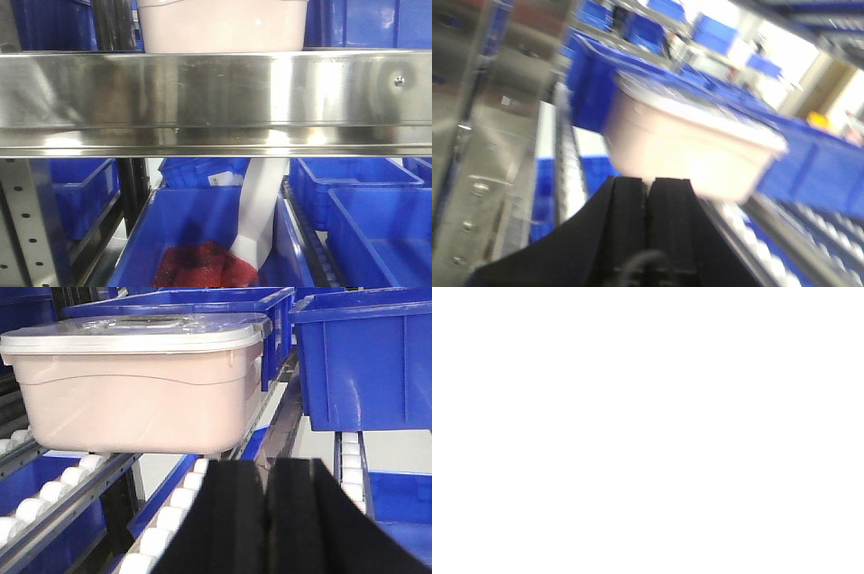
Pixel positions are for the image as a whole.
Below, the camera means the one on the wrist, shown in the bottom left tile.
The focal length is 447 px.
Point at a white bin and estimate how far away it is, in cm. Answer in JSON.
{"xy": [139, 383], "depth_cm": 50.1}
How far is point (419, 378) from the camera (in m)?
0.568
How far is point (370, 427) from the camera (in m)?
0.601
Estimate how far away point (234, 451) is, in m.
0.549
